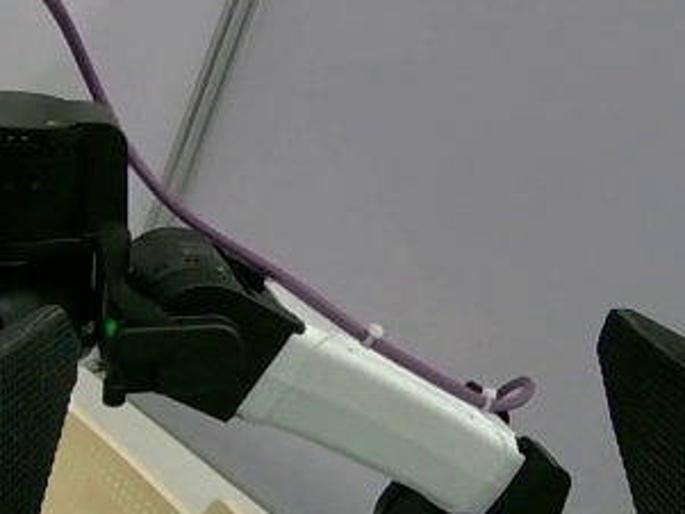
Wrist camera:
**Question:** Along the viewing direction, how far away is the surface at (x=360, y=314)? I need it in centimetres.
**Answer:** 111.7 cm or so.

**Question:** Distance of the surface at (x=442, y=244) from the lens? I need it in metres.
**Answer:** Its depth is about 1.057 m.

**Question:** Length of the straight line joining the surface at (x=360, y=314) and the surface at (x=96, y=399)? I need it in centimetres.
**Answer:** approx 37.3 cm

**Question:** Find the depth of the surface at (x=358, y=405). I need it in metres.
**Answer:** 0.434 m.

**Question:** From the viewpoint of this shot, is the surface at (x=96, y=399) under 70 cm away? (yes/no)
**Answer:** No.

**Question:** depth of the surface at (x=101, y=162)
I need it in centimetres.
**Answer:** Depth: 35.4 cm.

